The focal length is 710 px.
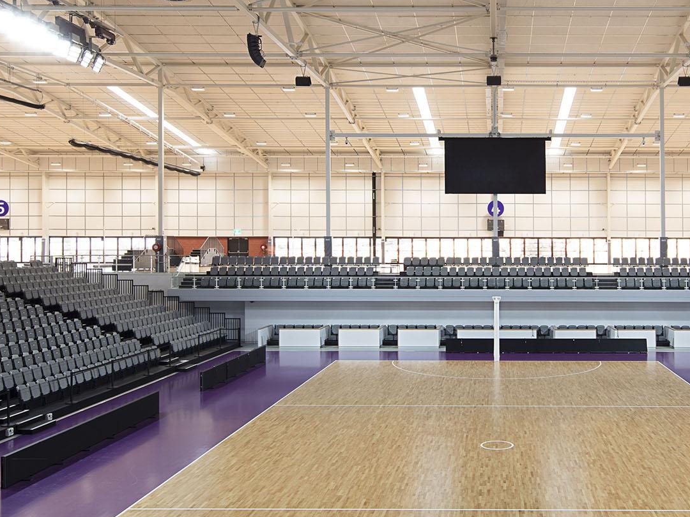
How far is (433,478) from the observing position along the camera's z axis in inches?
368

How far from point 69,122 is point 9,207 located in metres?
11.3

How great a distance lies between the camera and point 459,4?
1645 centimetres

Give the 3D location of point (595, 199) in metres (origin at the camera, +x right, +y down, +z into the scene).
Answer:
(12.88, -3.08, 34.79)

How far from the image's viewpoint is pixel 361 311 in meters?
24.2

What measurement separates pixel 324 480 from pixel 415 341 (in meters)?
13.4

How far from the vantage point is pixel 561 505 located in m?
7.99

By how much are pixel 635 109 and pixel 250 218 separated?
20.4 m

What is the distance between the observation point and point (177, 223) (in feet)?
129

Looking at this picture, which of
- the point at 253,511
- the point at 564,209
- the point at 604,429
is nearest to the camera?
the point at 253,511

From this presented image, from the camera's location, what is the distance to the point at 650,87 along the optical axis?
874 inches

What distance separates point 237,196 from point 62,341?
2226 centimetres

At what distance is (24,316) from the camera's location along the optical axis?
17.0m

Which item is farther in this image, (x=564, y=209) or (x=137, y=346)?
(x=564, y=209)

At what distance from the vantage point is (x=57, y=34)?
15218 millimetres

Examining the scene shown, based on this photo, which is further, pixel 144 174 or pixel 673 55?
pixel 144 174

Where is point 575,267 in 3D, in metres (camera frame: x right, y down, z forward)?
(8.23, 0.31, 24.20)

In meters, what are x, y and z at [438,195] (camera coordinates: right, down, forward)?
(4.96, -3.25, 36.58)

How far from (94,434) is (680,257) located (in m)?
25.1

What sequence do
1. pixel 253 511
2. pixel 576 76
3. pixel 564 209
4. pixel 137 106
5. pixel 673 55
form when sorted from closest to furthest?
pixel 253 511 < pixel 673 55 < pixel 576 76 < pixel 137 106 < pixel 564 209

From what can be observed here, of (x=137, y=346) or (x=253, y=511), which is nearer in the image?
(x=253, y=511)

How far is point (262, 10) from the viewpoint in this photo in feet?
50.7

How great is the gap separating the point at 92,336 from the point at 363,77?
37.8 ft
